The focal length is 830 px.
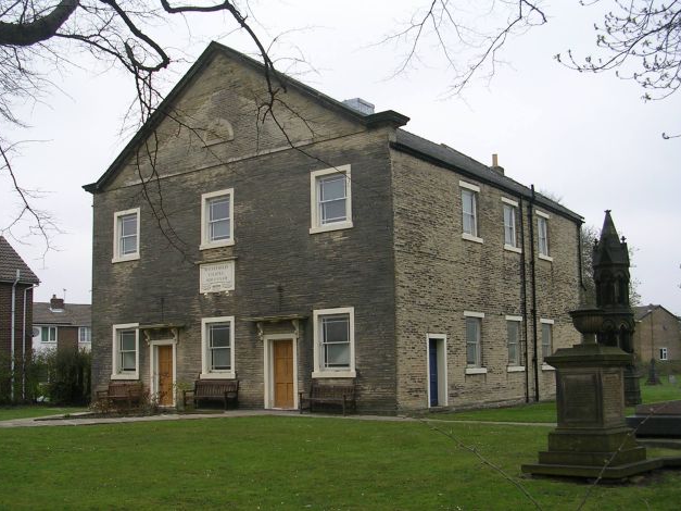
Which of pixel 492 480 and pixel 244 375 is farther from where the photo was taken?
pixel 244 375

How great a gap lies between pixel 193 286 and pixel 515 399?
11525mm

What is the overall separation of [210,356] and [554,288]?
45.8ft

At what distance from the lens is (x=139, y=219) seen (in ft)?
97.4

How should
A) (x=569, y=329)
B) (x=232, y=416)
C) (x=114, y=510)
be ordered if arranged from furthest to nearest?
(x=569, y=329), (x=232, y=416), (x=114, y=510)

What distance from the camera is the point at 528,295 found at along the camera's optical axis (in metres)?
30.2

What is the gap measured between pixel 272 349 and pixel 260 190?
494cm

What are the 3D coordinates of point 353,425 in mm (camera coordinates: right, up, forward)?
(301, -3920, 19218)

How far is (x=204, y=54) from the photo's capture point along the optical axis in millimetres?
27993

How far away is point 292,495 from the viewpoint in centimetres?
1009

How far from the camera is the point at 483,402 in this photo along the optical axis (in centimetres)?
2632

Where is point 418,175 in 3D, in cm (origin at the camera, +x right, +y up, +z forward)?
(227, 232, 2417)

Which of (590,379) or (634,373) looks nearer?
(590,379)

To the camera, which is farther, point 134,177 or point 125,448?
point 134,177

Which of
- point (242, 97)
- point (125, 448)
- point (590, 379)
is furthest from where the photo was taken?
point (242, 97)

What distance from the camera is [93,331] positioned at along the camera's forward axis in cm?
3060

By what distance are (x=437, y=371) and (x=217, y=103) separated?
1127cm

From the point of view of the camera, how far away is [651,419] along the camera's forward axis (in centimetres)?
1283

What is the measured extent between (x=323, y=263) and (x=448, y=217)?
4.23 metres

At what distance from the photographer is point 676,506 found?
353 inches

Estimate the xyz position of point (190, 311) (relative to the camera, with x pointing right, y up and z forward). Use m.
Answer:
(-4.95, -1.85, 27.51)

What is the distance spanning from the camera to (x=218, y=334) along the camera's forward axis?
26805 millimetres

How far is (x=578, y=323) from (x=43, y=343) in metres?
61.2
